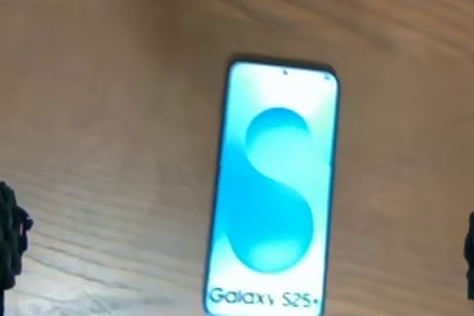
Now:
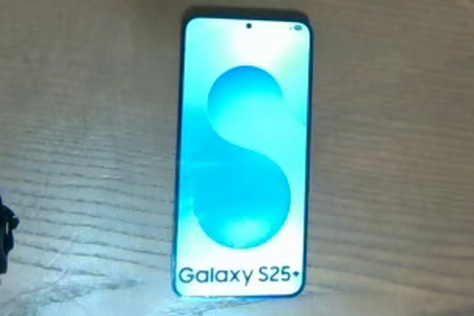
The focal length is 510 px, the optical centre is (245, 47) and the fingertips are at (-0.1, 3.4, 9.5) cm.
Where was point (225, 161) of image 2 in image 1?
[258, 192]
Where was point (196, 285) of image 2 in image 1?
[224, 305]
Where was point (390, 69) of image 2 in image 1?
[404, 120]
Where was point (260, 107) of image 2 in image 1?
[291, 145]
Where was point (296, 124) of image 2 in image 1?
[322, 163]
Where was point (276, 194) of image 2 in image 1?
[301, 225]
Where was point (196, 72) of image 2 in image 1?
[237, 110]
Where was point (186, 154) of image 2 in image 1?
[224, 182]
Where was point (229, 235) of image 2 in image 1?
[258, 260]
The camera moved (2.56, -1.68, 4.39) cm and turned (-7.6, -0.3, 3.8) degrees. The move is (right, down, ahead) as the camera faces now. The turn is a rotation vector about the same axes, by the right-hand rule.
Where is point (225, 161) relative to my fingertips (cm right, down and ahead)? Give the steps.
In image 1: (258, 192)
Lens distortion: small
Without the rotation = (258, 192) rotated by (7.6, 0.3, -3.8) degrees = (267, 120)
Shift in x = 267 − 225 = 42 px
Pixels from centre = 267 − 245 = 22 px
Depth = (focal length × move right − pixels from centre × move ahead) ÷ shift = (510 × 2.56 − 22 × 4.39) ÷ 42 = (1305.6 − 96.58) ÷ 42 = 1209.02 ÷ 42 = 28.8 cm
Right of the camera = (x − centre x) × depth ÷ focal length = (225 − 245) × 28.8 ÷ 510 = -1.1 cm
Down from the camera = (y − centre y) × depth ÷ focal length = (161 − 47) × 28.8 ÷ 510 = 6.4 cm
From the fingertips = (right, down, depth) − fingertips = (-1.1, 6.4, 28.8) − (-0.1, 3.4, 9.5) = (-1.0, 3.0, 19.3) cm
Between the fingers? no
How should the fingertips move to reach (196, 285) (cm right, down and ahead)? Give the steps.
In image 1: (224, 305)
Lens distortion: small
Without the rotation = (224, 305) rotated by (7.6, 0.3, -3.8) degrees = (242, 226)
Shift in y = 226 − 285 = -59 px
Pixels from centre = 226 − 47 = 179 px
Depth = (focal length × move down − pixels from centre × move ahead) ÷ shift = (510 × (-1.68) − 179 × 4.39) ÷ (-59) = (-856.8 − 785.81) ÷ (-59) = -1642.61 ÷ (-59) = 27.8 cm
Right of the camera = (x − centre x) × depth ÷ focal length = (196 − 245) × 27.8 ÷ 510 = -2.7 cm
Down from the camera = (y − centre y) × depth ÷ focal length = (285 − 47) × 27.8 ÷ 510 = 13.0 cm
From the fingertips = (right, down, depth) − fingertips = (-2.7, 13.0, 27.8) − (-0.1, 3.4, 9.5) = (-2.6, 9.6, 18.3) cm
Between the fingers? no
